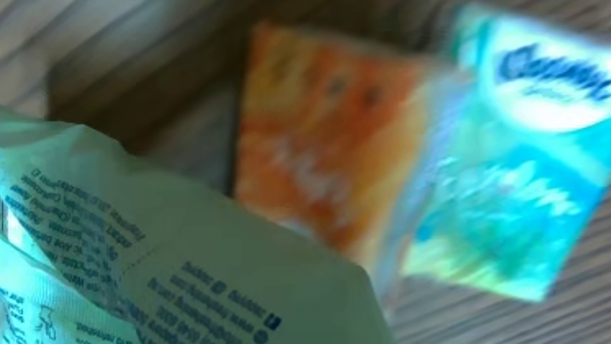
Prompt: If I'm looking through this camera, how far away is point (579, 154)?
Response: ~141 millimeters

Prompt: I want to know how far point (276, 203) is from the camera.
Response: ~136 millimeters

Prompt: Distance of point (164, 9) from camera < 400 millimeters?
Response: yes

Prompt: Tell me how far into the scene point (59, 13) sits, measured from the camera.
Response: ~145 millimeters

